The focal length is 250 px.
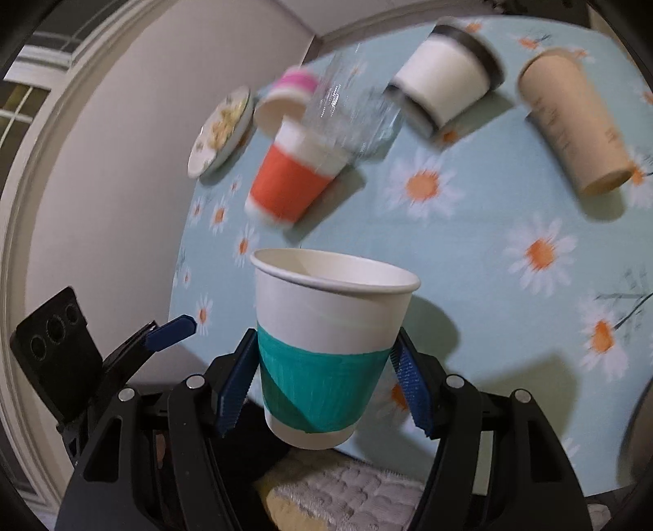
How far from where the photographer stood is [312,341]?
0.085m

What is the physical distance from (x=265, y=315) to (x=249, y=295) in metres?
0.202

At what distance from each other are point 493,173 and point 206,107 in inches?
35.97

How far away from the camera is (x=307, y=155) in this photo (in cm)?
18.1

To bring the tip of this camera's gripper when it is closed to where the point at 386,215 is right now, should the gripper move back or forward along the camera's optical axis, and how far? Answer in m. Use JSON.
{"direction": "forward", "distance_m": 0.067}

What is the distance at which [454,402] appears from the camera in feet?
0.209

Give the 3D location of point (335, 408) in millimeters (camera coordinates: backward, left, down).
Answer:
(-97, -5, 59)

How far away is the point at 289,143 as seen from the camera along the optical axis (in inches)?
7.08

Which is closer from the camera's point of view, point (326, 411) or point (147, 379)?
point (326, 411)

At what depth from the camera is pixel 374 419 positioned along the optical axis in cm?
16.8

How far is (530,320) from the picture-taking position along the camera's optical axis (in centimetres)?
11.7

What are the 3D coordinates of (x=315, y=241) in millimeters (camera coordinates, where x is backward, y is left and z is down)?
(-236, 8, -28)

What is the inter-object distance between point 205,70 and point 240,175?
0.727 m

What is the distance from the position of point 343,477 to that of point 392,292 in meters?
0.471

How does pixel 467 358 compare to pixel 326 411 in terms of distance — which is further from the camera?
pixel 467 358

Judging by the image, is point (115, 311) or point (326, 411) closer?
point (326, 411)

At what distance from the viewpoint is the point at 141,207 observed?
1.879 ft

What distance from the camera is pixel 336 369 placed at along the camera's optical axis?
0.290 ft

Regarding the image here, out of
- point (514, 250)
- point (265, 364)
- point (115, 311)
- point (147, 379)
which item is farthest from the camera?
point (147, 379)

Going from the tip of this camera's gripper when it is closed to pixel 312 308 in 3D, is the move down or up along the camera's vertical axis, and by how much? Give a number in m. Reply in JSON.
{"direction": "up", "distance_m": 0.025}

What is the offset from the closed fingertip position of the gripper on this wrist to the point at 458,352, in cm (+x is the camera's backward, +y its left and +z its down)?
(-1.5, -8.9, 1.7)

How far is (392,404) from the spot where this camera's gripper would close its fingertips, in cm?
8.7

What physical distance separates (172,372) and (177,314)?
1.599ft

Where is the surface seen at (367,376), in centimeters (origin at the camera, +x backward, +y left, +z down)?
(-9.6, -1.8, 4.3)

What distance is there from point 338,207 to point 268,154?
0.081 metres

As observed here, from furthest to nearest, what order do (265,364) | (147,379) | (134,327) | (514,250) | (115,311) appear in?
(147,379) → (134,327) → (115,311) → (514,250) → (265,364)

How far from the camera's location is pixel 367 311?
0.270 ft
